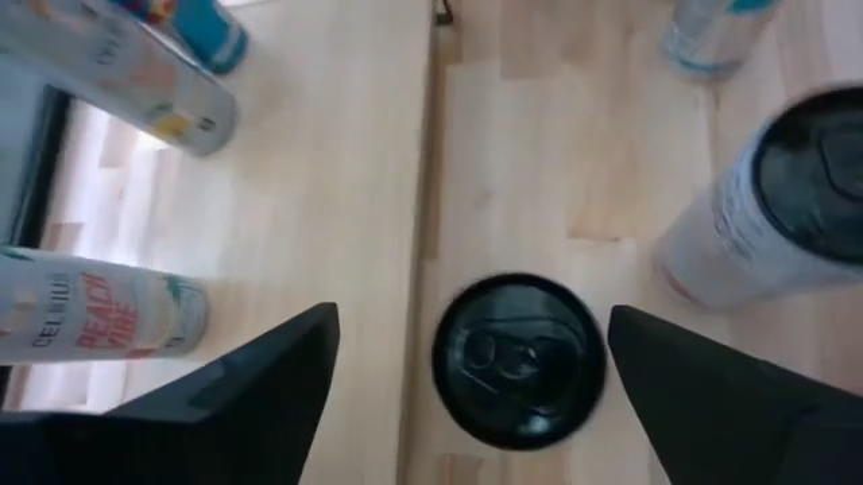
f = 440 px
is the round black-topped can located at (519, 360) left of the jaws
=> No
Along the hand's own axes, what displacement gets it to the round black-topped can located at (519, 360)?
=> Right by 1.6 cm; down by 2.5 cm; forward by 2.1 cm
